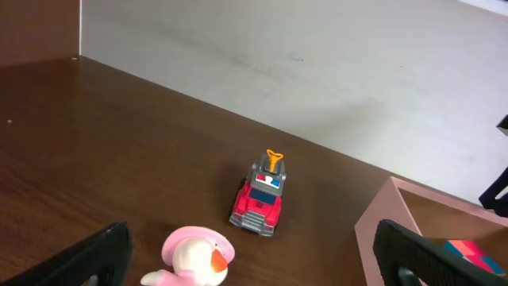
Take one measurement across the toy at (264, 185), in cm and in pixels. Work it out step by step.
Physical size ~ 10.7 cm
Endpoints: (249, 230), (276, 153)
Size in the image = sqrt((276 - 249)**2 + (230 - 153)**2) = 82 px
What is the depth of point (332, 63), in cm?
55.0
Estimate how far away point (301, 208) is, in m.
0.402
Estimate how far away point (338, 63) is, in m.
0.548
